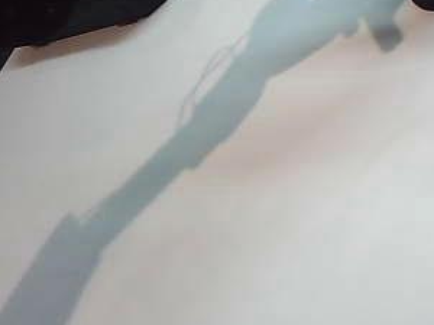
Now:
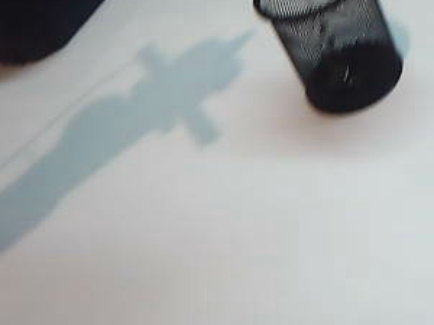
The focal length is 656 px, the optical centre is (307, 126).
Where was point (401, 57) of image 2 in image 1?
out of view
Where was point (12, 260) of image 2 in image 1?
[156, 205]
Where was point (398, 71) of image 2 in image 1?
out of view
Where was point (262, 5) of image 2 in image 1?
out of view
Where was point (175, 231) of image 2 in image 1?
[299, 157]
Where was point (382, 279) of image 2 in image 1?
out of view
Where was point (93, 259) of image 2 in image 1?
[227, 194]
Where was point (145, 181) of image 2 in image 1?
[263, 113]
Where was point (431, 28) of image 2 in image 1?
out of view
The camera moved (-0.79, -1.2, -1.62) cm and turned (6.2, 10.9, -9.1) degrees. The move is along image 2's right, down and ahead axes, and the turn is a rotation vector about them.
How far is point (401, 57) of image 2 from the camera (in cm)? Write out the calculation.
In image 1: out of view, so can't triangulate
Depth by eye ≈ 52.9 cm
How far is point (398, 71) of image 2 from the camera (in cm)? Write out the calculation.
In image 1: out of view, so can't triangulate
Depth by eye ≈ 51.6 cm
